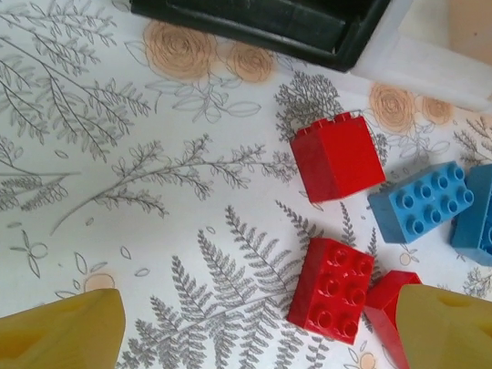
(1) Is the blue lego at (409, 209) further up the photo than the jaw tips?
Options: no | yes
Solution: yes
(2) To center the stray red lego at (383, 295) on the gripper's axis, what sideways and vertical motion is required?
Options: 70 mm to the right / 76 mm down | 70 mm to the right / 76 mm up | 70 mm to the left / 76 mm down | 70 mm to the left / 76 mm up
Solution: 70 mm to the right / 76 mm down
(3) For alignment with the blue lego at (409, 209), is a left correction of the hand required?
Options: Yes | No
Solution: No
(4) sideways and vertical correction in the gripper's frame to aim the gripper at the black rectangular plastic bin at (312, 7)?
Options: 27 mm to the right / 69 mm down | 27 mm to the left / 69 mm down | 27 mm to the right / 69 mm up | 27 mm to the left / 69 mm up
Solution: 27 mm to the right / 69 mm up
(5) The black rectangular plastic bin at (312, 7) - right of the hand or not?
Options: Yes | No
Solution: Yes
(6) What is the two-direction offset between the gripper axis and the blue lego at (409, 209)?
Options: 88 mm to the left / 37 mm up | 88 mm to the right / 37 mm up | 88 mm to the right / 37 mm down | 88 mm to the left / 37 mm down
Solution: 88 mm to the right / 37 mm down
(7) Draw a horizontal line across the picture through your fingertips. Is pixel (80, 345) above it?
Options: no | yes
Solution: no
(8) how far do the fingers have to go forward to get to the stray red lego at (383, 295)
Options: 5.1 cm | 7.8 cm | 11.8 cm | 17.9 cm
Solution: 7.8 cm
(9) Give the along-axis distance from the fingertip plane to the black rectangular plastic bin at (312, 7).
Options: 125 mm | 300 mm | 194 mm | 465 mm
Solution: 125 mm
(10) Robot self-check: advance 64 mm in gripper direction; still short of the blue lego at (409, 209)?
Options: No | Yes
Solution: Yes
